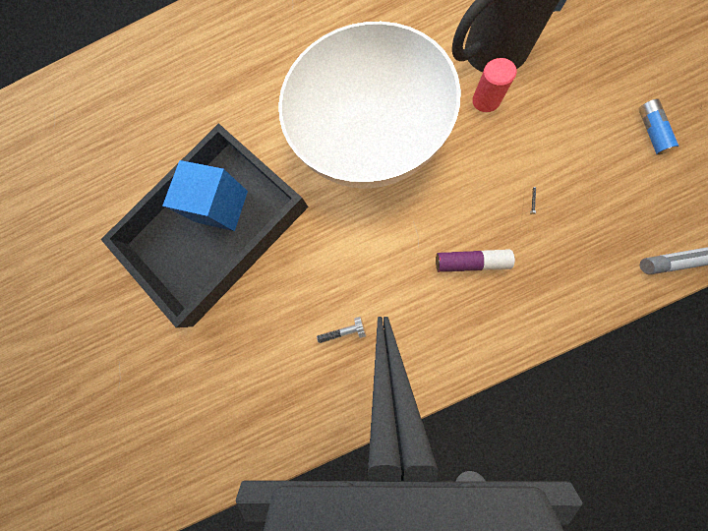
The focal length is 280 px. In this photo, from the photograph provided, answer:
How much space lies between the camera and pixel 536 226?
0.27 m

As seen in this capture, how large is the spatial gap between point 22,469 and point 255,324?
0.27 meters

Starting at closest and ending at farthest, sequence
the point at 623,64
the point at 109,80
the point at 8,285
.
the point at 623,64 < the point at 8,285 < the point at 109,80

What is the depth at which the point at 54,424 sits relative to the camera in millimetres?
280

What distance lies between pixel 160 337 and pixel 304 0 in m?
0.43

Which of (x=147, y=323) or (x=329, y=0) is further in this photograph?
(x=329, y=0)

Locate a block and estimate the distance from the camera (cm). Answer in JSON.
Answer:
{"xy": [206, 195], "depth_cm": 25.2}

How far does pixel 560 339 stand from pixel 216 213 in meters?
0.33

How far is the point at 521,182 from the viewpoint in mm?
274

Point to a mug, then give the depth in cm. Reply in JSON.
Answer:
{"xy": [501, 30], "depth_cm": 25.5}

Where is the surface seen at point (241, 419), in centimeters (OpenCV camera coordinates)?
(-10.6, 14.5, 26.2)

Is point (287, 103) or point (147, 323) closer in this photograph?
point (287, 103)

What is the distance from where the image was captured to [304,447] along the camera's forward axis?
0.25m

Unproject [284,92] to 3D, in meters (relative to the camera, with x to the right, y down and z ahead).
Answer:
(-0.063, -0.156, 0.251)

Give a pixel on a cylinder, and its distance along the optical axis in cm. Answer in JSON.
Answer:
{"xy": [494, 85], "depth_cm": 25.6}

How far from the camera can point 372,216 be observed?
28.3 centimetres

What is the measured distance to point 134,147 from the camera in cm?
32.9

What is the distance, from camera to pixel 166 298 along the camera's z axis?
273 mm

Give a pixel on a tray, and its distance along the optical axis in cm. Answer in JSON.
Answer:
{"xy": [200, 249], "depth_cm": 29.4}

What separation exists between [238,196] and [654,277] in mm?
397

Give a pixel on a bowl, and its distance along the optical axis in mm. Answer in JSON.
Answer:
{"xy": [370, 103], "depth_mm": 300}

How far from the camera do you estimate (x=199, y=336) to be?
11.03 inches

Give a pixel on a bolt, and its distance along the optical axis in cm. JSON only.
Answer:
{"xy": [344, 331], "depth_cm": 25.3}
